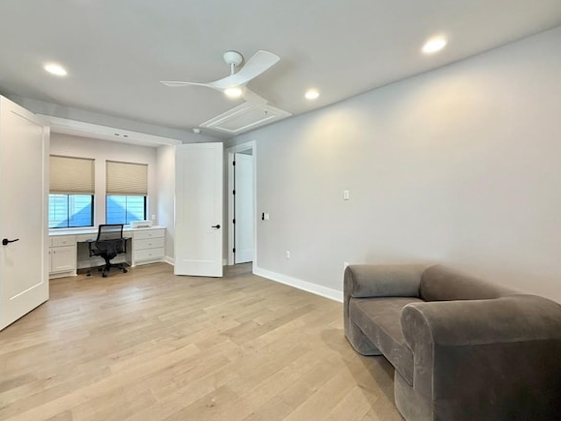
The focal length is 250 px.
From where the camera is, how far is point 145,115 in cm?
371

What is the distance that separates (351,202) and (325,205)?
1.32 feet

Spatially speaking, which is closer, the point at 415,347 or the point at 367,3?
the point at 415,347

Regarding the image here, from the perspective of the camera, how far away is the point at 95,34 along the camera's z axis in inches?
73.8

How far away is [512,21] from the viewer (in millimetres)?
1809

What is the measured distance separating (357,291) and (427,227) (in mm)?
1078

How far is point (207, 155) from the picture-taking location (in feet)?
14.2

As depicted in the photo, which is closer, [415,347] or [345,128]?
[415,347]

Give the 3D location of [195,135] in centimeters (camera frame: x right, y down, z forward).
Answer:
(-164, -147, 470)

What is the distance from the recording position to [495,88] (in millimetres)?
2124

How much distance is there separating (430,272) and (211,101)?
3079mm

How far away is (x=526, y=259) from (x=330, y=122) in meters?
2.44

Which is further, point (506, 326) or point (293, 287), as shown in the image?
point (293, 287)

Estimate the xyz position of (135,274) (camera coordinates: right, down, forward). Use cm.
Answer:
(-262, 115, 445)

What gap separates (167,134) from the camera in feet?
14.2

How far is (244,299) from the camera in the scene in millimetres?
3279

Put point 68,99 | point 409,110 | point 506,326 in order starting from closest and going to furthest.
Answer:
point 506,326 → point 409,110 → point 68,99

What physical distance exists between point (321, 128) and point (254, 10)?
1966 mm

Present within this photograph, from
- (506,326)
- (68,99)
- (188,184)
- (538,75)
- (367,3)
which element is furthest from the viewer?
(188,184)

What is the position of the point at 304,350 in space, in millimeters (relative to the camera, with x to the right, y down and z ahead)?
(199, 1194, 2156)

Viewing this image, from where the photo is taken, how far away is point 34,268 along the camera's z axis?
9.72 ft

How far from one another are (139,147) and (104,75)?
3.29 meters

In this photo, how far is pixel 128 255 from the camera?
5.17 meters
